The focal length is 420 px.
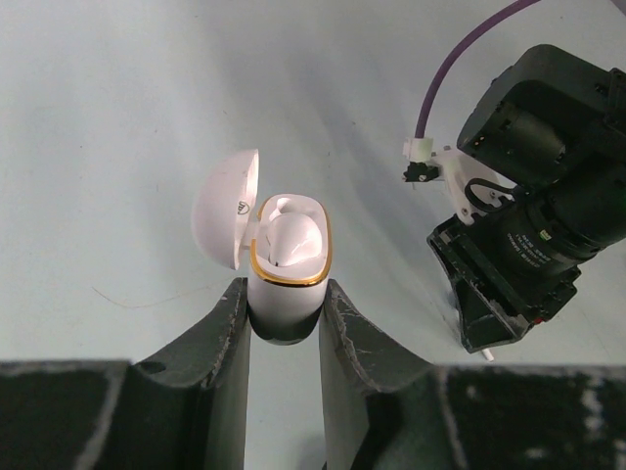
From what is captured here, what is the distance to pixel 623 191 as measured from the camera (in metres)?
0.237

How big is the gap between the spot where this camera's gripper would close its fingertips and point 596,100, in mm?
192

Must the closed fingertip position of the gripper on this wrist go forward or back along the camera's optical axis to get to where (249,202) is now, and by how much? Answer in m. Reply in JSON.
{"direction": "back", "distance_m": 0.031}

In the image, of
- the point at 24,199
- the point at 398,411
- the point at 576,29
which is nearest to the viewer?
the point at 398,411

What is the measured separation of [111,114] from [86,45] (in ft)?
0.338

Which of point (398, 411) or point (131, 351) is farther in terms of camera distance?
point (131, 351)

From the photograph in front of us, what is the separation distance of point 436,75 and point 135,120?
1.211ft

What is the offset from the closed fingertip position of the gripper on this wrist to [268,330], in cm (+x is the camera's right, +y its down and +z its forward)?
(-0.5, 0.9, -2.4)

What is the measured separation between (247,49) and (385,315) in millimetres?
352

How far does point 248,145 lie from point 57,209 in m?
0.191

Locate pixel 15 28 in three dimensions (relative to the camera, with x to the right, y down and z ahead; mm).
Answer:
(-325, -225, 441)

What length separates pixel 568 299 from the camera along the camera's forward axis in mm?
320

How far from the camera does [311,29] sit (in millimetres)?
547

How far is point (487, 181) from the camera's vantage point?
1.106 feet

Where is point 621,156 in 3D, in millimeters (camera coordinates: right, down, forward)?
(160, -41, 224)

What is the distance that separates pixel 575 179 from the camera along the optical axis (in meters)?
0.255

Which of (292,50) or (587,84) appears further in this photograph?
(292,50)

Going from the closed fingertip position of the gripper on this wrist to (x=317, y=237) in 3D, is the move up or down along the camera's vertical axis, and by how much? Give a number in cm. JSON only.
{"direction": "up", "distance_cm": 1.9}

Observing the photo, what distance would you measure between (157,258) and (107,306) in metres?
0.057

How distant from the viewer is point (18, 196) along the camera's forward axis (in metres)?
0.358

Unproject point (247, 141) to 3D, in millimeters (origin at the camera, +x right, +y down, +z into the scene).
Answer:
(-69, -98, 441)

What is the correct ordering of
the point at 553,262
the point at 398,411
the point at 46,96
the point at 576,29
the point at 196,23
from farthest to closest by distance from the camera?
the point at 576,29
the point at 196,23
the point at 46,96
the point at 553,262
the point at 398,411

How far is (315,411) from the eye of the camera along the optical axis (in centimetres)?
33.4

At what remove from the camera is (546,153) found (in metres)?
0.241

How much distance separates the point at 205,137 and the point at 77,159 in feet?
0.406

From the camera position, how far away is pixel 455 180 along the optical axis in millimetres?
333

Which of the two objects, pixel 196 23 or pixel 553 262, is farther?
pixel 196 23
